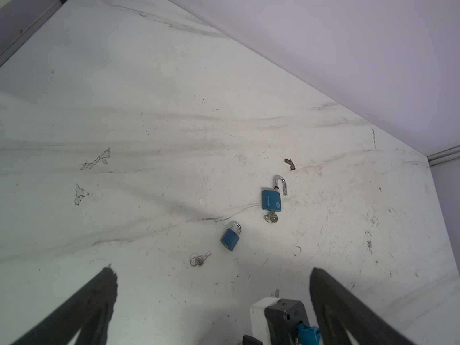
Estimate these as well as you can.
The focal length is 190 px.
The loose key located at (200, 259) appears at a camera distance of 301mm.
The along-axis distance from the fingertips to the shut lock located at (231, 236) works out to 178mm.
The TCP must translate sideways to align with the loose key located at (200, 259), by 20mm left.
Measured sideways from the fingers, the position of the shut lock located at (231, 236) is 28mm right.
